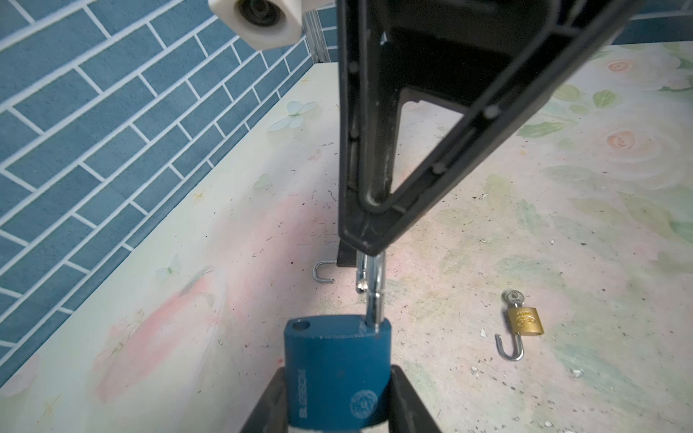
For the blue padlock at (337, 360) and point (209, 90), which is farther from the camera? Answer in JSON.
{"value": "point (209, 90)"}

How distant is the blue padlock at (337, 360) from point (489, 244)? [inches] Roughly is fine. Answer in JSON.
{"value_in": 10}

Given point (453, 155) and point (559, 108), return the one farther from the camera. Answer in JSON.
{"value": "point (559, 108)"}

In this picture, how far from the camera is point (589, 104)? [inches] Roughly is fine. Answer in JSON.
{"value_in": 12}

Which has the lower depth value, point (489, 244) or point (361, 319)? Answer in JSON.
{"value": "point (361, 319)"}

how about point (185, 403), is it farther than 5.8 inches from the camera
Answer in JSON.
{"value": true}

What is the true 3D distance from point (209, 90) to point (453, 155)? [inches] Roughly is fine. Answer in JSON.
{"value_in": 23}

